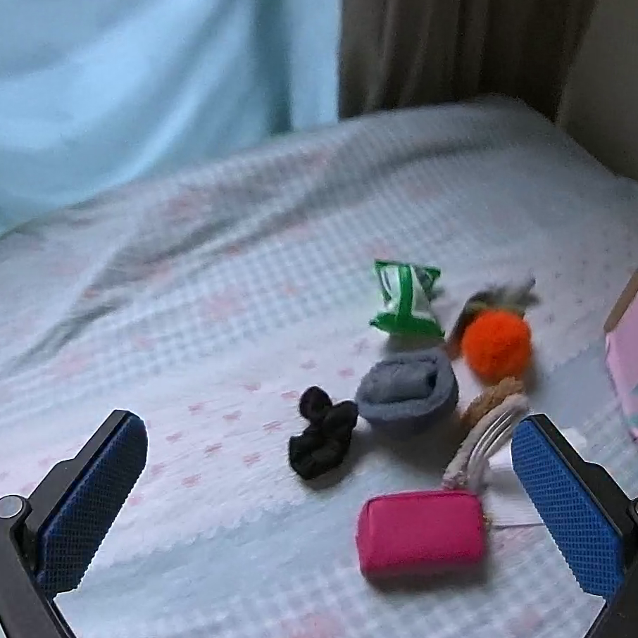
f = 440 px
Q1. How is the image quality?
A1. Dim and slightly soft.

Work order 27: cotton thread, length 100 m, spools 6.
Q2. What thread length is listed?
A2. The listed thread length is 100 m.

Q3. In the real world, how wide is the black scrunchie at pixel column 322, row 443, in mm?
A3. About 44 millimeters across.

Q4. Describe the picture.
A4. An open gripper with blue pads faces a patterned bedspread scattered with small items, including a pink pouch, an orange pompom and a green and white packet.

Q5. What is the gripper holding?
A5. The gripper isn't holding anything; its jaws are open.

